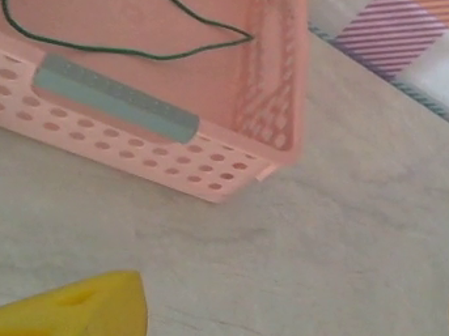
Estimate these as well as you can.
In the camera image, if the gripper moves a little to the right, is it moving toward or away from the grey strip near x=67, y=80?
Away from.
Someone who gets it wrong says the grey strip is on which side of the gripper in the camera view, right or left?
Right.
